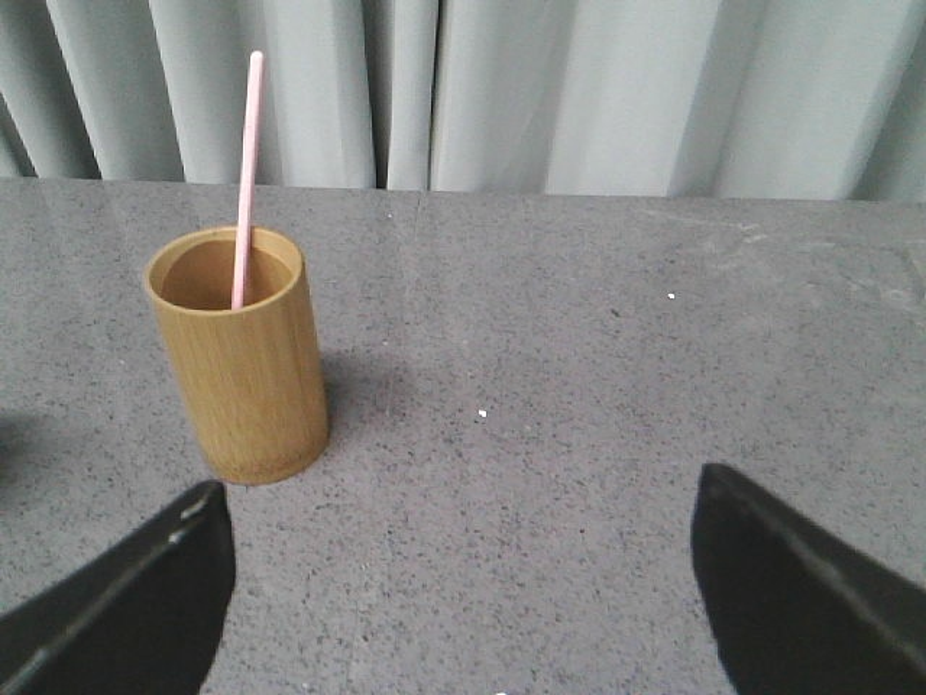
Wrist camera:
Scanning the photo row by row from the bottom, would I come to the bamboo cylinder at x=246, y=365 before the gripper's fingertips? No.
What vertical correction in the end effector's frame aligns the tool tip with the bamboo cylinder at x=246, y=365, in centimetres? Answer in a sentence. The gripper's vertical error to the bamboo cylinder at x=246, y=365, expressed in its own frame, is 7.1 cm down.
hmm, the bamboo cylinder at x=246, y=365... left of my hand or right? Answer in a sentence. To reach the bamboo cylinder at x=246, y=365, the hand has to go left.
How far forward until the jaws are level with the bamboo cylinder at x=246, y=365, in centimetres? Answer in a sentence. The bamboo cylinder at x=246, y=365 lies ahead of the gripper tips, along the gripper axis, by 23.0 cm.
